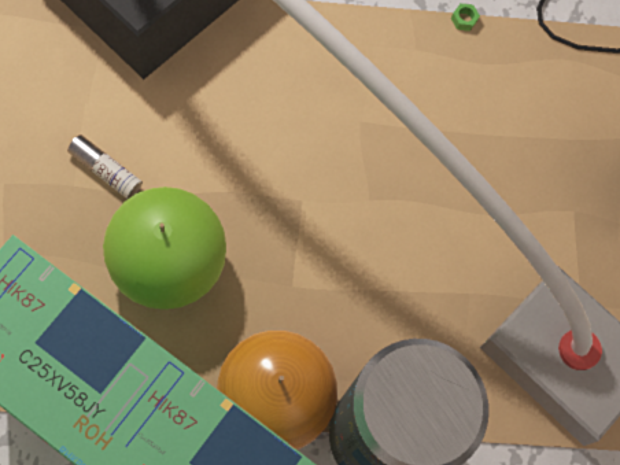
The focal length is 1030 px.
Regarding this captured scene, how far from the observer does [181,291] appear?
578mm

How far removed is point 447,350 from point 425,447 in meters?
0.049

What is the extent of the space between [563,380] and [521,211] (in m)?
0.117

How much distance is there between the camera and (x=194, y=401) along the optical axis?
1.371 ft

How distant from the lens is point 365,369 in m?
0.501

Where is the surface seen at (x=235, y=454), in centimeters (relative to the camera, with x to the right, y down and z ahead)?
(-3.0, 8.9, 41.3)

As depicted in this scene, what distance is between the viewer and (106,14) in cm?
62.6

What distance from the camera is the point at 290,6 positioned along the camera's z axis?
0.495 m

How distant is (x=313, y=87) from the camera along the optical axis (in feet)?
2.224

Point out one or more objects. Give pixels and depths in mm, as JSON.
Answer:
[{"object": "battery", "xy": [104, 166], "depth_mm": 633}, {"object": "nut", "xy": [468, 11], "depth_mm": 702}, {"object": "box", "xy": [115, 401], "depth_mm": 415}]

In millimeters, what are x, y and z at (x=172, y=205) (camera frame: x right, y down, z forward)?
(-78, -15, 577)

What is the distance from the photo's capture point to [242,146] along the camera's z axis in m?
0.660

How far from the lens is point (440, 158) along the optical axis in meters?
0.518
